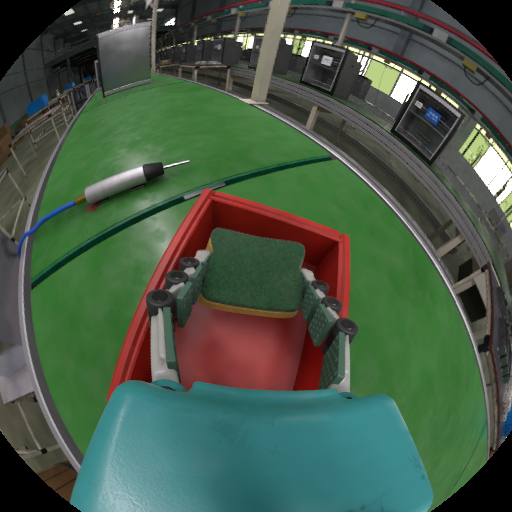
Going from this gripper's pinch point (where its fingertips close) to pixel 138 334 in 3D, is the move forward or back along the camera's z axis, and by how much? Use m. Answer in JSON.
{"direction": "back", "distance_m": 0.032}

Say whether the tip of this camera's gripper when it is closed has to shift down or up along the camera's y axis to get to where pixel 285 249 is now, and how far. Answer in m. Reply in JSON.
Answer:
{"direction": "up", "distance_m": 0.025}

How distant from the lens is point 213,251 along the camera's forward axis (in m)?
0.146

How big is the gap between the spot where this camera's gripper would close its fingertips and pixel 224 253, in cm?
3.2

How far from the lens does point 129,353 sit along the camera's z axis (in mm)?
106

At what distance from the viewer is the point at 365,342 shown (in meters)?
0.209

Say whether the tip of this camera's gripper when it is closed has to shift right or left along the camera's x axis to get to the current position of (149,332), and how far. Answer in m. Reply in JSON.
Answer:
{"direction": "left", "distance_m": 0.084}

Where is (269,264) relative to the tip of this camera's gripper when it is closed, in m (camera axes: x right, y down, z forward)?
(0.013, -0.012, 0.009)

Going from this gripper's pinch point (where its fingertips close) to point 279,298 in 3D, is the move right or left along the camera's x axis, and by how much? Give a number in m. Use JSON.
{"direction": "right", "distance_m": 0.020}

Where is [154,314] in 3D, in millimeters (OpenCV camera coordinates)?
(-49, 29, 79)

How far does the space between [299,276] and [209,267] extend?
0.072 meters

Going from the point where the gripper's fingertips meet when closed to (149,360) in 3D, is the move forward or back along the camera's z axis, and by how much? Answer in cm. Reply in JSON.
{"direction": "back", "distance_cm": 1.8}

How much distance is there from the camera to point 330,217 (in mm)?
309

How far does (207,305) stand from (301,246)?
0.098m

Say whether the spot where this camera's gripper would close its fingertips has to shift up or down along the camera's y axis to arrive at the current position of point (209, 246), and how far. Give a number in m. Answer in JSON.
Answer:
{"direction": "up", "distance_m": 0.027}

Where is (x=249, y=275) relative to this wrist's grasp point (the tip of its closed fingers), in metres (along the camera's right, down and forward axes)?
(-0.004, -0.003, 0.001)

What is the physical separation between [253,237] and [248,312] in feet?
0.220

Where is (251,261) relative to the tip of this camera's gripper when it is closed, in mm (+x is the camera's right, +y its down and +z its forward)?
(-2, -14, 8)

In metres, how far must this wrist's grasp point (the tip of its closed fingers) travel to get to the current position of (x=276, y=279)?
0.018

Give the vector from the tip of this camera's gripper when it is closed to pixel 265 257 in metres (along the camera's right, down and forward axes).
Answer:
(0.010, -0.018, 0.012)
